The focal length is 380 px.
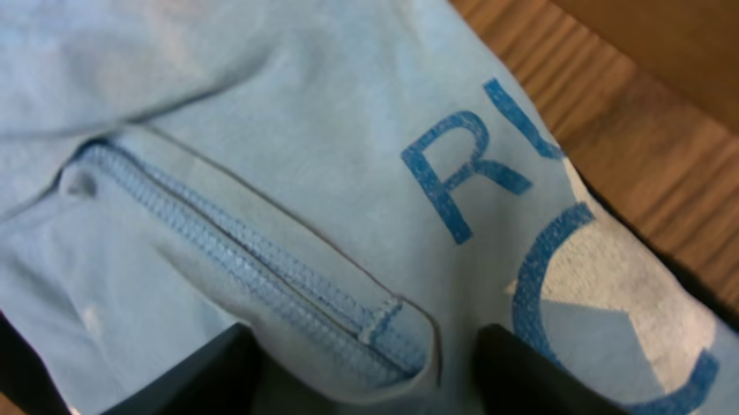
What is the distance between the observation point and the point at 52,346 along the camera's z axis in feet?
0.395

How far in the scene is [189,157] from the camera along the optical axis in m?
0.114

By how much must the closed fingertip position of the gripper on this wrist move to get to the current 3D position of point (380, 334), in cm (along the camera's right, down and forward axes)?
(0.4, -0.1, 0.5)

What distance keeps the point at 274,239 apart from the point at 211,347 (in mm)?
38

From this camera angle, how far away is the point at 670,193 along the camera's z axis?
0.122m

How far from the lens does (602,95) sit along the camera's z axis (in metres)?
0.129

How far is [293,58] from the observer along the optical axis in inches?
4.48

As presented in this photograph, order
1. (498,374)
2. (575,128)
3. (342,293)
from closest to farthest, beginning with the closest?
1. (498,374)
2. (342,293)
3. (575,128)

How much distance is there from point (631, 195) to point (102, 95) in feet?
0.577

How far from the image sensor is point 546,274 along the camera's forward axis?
9.9 cm

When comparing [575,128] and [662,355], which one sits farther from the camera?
[575,128]

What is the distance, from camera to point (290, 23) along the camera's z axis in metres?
0.113

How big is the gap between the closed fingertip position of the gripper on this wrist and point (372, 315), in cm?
0.9

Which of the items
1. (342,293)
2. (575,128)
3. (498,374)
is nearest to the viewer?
(498,374)

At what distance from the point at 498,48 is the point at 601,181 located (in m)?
0.059

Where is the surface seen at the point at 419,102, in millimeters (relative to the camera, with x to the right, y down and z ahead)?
(16, -31, 112)

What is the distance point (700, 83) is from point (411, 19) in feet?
0.329

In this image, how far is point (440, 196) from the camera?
0.108m

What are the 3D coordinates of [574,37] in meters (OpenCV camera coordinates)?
(0.075, -0.061, 0.133)

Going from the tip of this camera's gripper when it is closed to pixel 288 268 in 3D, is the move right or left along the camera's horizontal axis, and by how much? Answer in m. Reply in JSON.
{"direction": "left", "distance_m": 0.022}

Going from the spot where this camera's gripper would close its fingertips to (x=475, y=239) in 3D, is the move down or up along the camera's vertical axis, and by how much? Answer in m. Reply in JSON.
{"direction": "up", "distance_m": 0.025}

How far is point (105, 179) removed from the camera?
11.7 cm

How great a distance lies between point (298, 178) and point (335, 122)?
20 mm

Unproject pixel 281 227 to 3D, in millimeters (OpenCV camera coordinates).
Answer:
(-25, 6, 109)

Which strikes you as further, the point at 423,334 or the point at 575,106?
the point at 575,106

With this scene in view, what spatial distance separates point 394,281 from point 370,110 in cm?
5.1

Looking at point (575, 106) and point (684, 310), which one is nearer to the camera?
point (684, 310)
